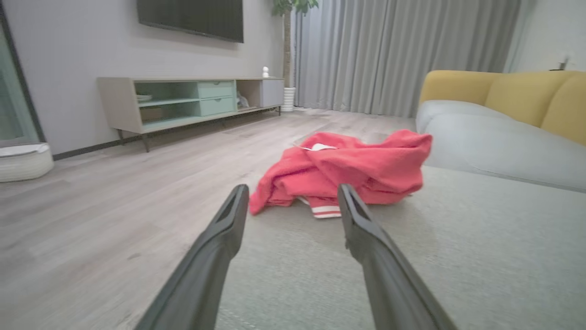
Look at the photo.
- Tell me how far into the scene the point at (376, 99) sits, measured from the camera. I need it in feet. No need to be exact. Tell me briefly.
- I'd say 12 ft.
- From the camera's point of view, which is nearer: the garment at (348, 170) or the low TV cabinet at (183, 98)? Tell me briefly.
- The garment is in front.
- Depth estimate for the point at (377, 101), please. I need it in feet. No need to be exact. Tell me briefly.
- Maybe 12 ft.
